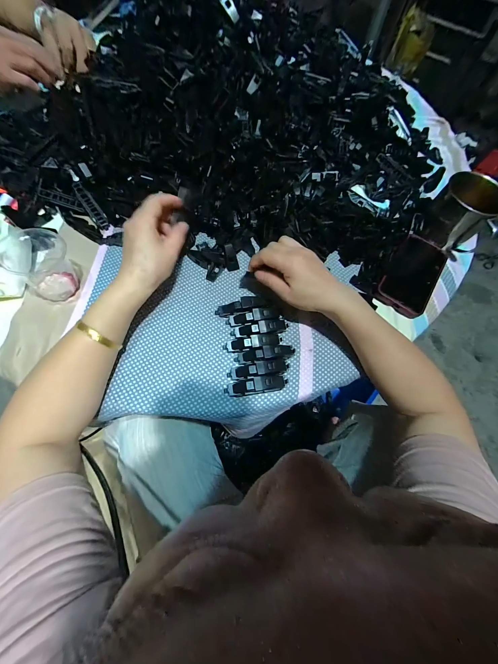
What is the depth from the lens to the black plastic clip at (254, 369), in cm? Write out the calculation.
Edge pixels: (228, 373), (288, 365)
Physical size parallel to the image plane ≈ 7.9 cm
Size in pixels = √((288 - 228)² + (373 - 365)²) = 61 px
Focal length ≈ 250 px
Depth = focal length × physical size / size in pixels = 250 × 7.9 / 61 = 32.4 cm
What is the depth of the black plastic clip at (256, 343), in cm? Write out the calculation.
Edge pixels: (224, 347), (281, 337)
Physical size parallel to the image plane ≈ 7.9 cm
Size in pixels = √((281 - 224)² + (347 - 337)²) = 58 px
Depth = focal length × physical size / size in pixels = 250 × 7.9 / 58 = 34.1 cm
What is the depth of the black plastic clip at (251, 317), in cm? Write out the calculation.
Edge pixels: (227, 322), (279, 312)
Physical size parallel to the image plane ≈ 7.5 cm
Size in pixels = √((279 - 227)² + (322 - 312)²) = 53 px
Depth = focal length × physical size / size in pixels = 250 × 7.5 / 53 = 35.4 cm
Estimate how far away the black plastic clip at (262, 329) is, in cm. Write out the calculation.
Edge pixels: (231, 333), (287, 327)
Physical size parallel to the image plane ≈ 7.8 cm
Size in pixels = √((287 - 231)² + (333 - 327)²) = 56 px
Depth = focal length × physical size / size in pixels = 250 × 7.8 / 56 = 34.8 cm
